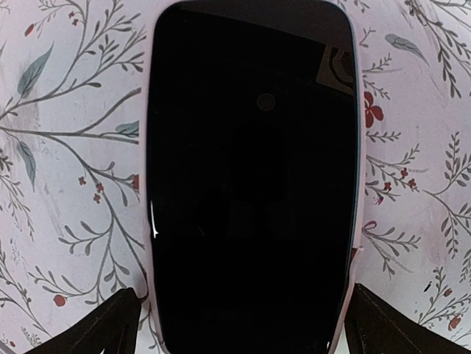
How far back from the lens is the phone at (254, 130)?
Answer: 7.9 cm
What's the left-right and up-down distance between where the gripper is pointing and the phone at (254, 130)?
Answer: right 0.4 cm, then up 6.6 cm
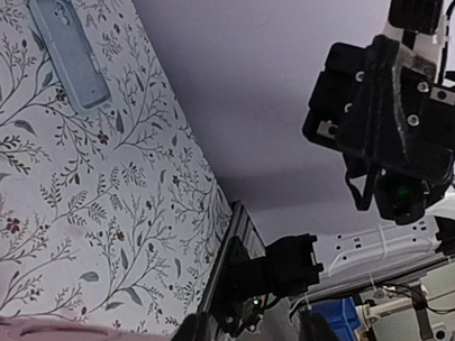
How far back from the lens is the phone at (53, 11)?
Answer: 38.4 cm
What's the left-right and up-down distance between where the gripper is pointing and the phone at (53, 11)?
Answer: left 23.2 cm, then up 5.0 cm
